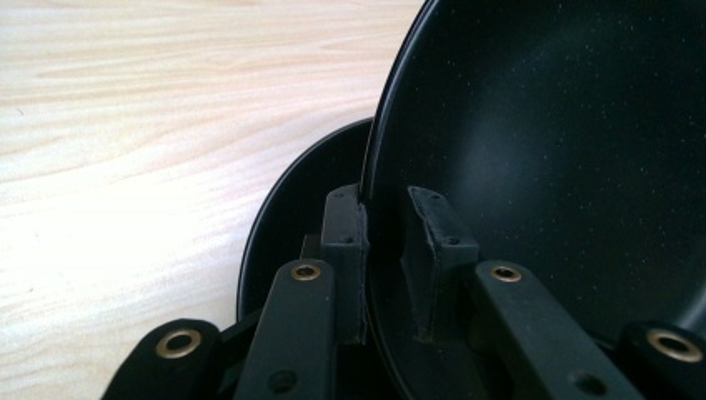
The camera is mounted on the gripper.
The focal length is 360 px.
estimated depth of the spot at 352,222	3.5 in
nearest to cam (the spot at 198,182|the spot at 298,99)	The spot at 198,182
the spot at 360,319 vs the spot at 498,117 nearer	The spot at 360,319
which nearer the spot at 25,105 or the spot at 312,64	The spot at 25,105
